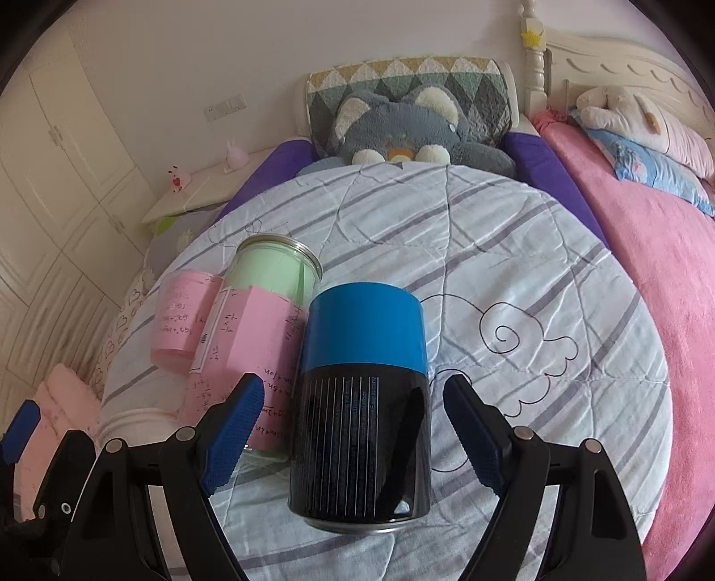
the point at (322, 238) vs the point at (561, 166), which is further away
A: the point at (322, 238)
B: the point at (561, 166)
B
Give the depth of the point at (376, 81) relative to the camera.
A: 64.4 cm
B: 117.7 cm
A
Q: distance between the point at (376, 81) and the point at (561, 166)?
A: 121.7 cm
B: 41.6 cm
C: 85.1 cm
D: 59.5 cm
D
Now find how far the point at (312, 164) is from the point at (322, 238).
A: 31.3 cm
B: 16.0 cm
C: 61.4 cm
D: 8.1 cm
C
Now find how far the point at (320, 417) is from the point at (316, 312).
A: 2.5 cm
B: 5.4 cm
B
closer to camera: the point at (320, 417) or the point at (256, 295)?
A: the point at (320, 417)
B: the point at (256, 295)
A
